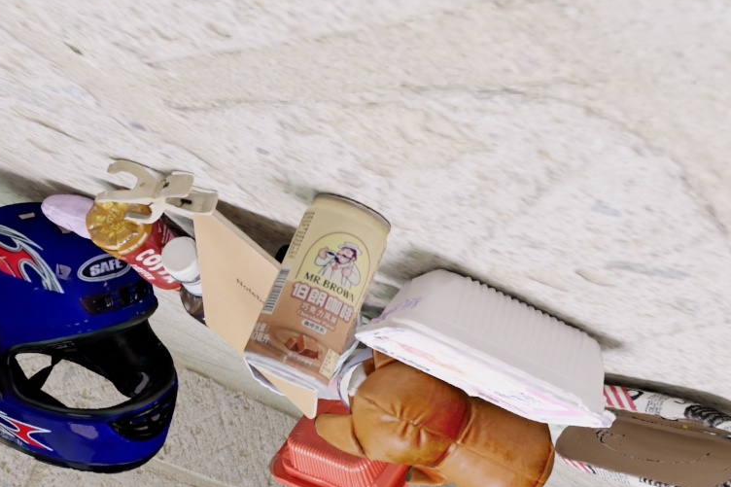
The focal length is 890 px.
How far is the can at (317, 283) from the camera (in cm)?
57.1
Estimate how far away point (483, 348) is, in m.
0.62
